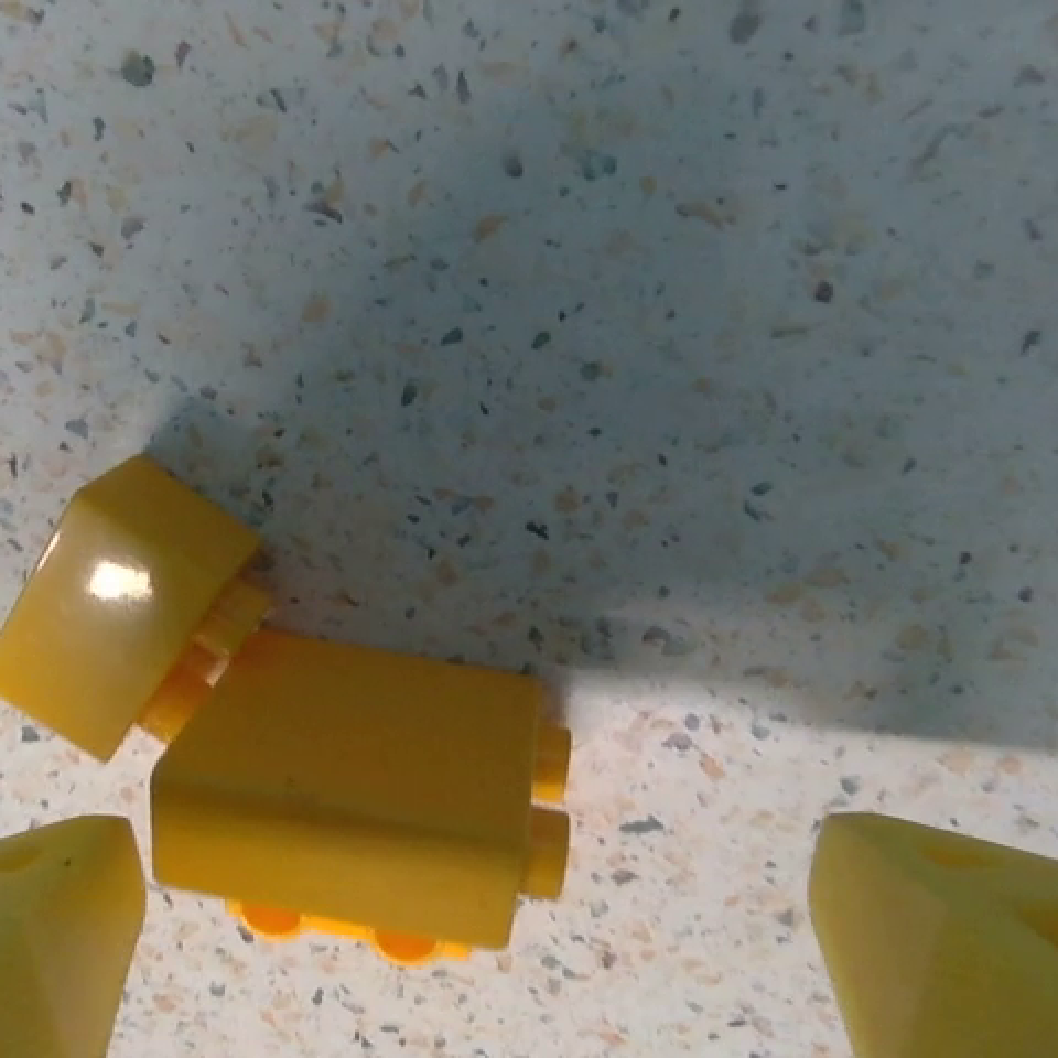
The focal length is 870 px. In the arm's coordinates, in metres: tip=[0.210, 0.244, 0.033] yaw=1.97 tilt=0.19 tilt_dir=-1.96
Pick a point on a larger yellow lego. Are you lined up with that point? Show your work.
Larger yellow lego: pixel (353, 807)
Spot straight below the gripper: (474, 858)
Gap right in the image: about -0.012 m
Gap up in the image: about 0.010 m
Image right, in the arm's axes = (cos(yaw), sin(yaw)) = (cos(1.97), sin(1.97)) = (-0.389, 0.921)
Image up, in the arm's axes = (-sin(yaw), cos(yaw)) = (-0.921, -0.389)
Move = gap right * image right + gap up * image up = -0.012 * (-0.389, 0.921) + 0.010 * (-0.921, -0.389) = (-0.005, -0.015) m
New position = tip + move = (0.210, 0.244) + (-0.005, -0.015) = (0.205, 0.229) m
Distance to move = sqrt((-0.005)^2 + (-0.015)^2) = 0.016 m
Lined up (within 0.02 m)? 0.016 < 0.02, so yes
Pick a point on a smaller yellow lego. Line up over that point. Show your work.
Smaller yellow lego: pixel (104, 609)
Spot straight below the gripper: (474, 858)
Gap right in the image: about -0.044 m
Gap up in the image: about 0.025 m
Image right, in the arm's axes = (cos(yaw), sin(yaw)) = (cos(1.97), sin(1.97)) = (-0.389, 0.921)
Image up, in the arm's axes = (-sin(yaw), cos(yaw)) = (-0.921, -0.389)
Move = gap right * image right + gap up * image up = -0.044 * (-0.389, 0.921) + 0.025 * (-0.921, -0.389) = (-0.006, -0.050) m
New position = tip + move = (0.210, 0.244) + (-0.006, -0.050) = (0.204, 0.194) m
Distance to move = sqrt((-0.006)^2 + (-0.050)^2) = 0.050 m
Lined up before the move (within 0.02 m)? 0.050 >= 0.02, so no
